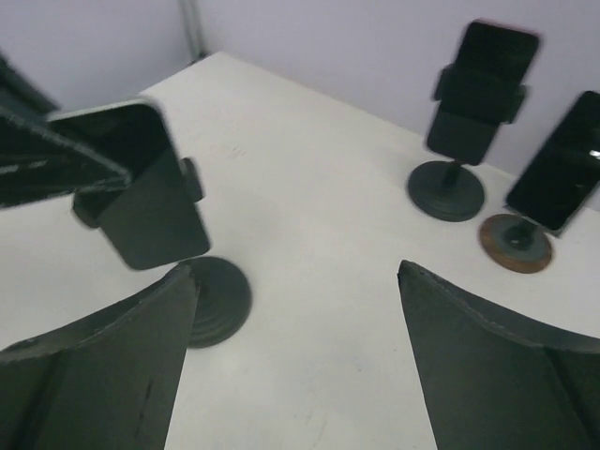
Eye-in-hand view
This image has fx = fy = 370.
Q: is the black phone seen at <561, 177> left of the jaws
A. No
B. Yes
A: A
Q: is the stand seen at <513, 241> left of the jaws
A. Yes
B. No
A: B
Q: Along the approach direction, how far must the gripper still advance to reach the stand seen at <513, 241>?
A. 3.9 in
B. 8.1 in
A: B
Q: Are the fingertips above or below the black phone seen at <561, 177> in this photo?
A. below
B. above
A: A
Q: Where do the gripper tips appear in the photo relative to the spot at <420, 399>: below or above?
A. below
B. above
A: B
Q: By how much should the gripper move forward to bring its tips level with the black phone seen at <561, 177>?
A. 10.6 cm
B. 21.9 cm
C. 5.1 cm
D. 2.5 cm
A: B
